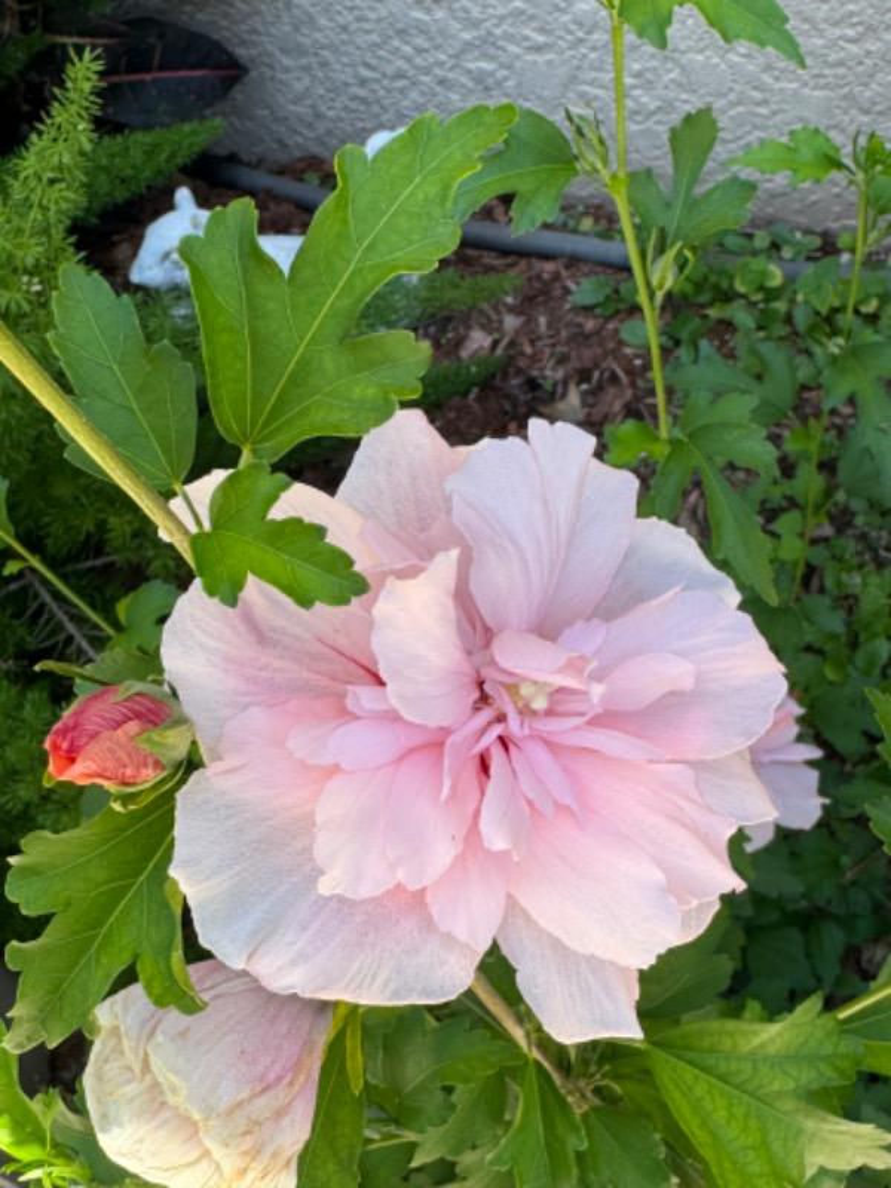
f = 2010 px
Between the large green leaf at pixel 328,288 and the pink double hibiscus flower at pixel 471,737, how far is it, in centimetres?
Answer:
7.9 cm.
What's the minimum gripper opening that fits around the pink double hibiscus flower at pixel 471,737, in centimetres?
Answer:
10.3 cm.
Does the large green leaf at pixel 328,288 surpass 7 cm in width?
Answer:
Nope.
